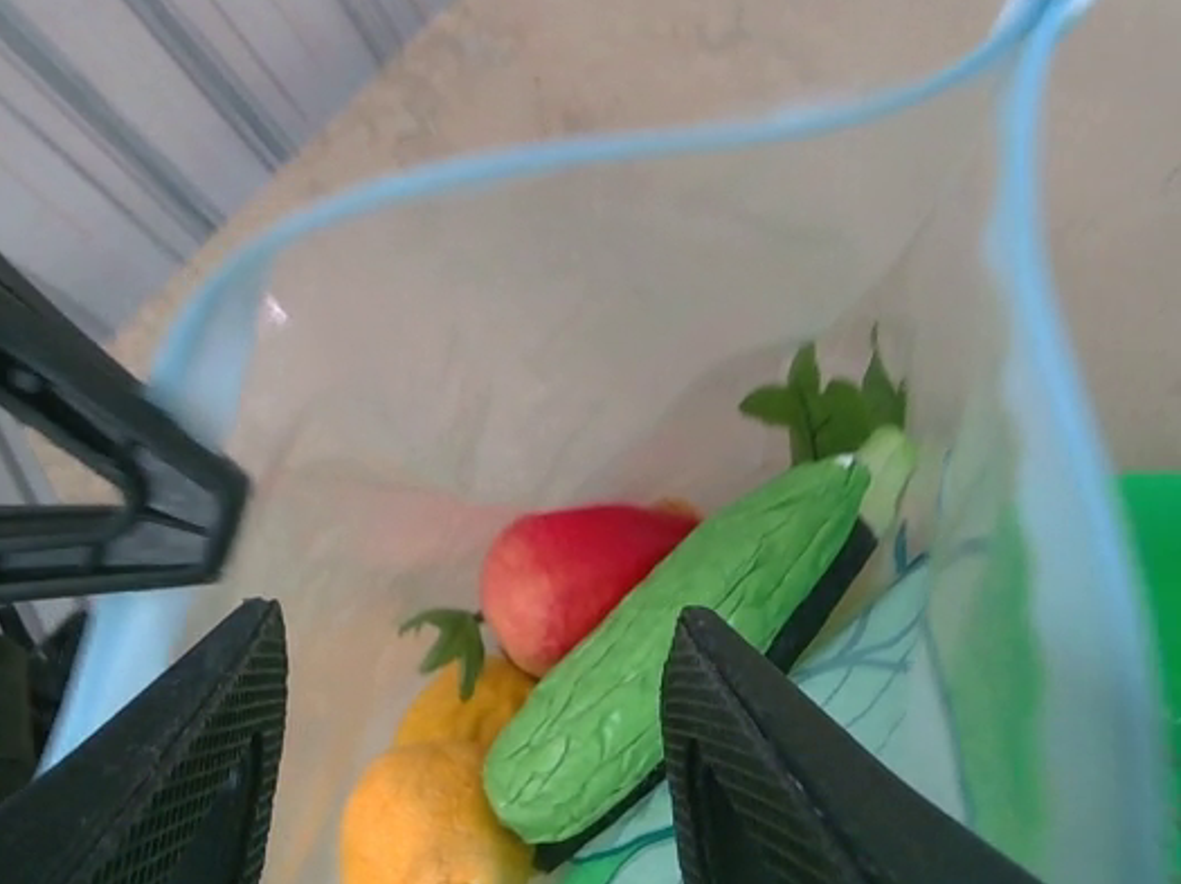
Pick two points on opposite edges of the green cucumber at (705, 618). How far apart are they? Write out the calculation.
Physical span ≈ 14.2 cm
Endpoints: (502, 822), (859, 465)
Span in pixels = √((859 - 502)² + (822 - 465)²) = 505 px
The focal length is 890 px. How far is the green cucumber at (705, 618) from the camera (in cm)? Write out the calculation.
Depth = focal length × physical span / span in pixels = 890 × 14.2 / 505 = 25.0 cm
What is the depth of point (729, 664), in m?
0.082
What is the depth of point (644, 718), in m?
0.233
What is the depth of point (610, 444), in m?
0.394
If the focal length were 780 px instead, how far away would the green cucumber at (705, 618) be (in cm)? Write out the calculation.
Depth = focal length × physical span / span in pixels = 780 × 14.2 / 505 = 21.9 cm
